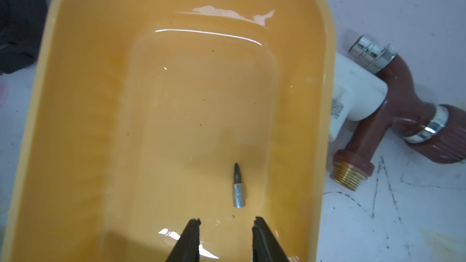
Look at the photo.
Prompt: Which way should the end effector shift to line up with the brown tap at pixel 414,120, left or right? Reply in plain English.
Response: In the photo, the brown tap at pixel 414,120 is found to the right of the gripper.

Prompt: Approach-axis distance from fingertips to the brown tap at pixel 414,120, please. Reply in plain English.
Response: Measured along the approach axis, the fingertips are short of the brown tap at pixel 414,120 by 6 cm.

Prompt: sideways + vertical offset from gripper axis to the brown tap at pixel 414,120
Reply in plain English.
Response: Aligning the claw with the brown tap at pixel 414,120 in gripper coordinates takes 14 cm to the right and 3 cm up.

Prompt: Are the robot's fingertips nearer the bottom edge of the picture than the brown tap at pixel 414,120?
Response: Yes.

